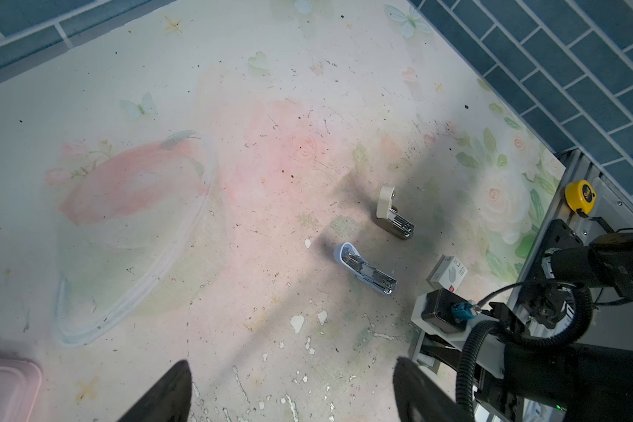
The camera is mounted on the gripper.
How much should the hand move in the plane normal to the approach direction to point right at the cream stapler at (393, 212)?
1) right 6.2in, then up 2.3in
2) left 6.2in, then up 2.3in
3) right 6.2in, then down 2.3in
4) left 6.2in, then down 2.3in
3)
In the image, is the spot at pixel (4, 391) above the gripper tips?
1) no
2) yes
1)
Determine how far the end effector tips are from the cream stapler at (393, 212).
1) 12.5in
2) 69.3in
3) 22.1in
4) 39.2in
1)
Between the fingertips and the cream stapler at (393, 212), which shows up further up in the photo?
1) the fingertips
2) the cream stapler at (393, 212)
2)
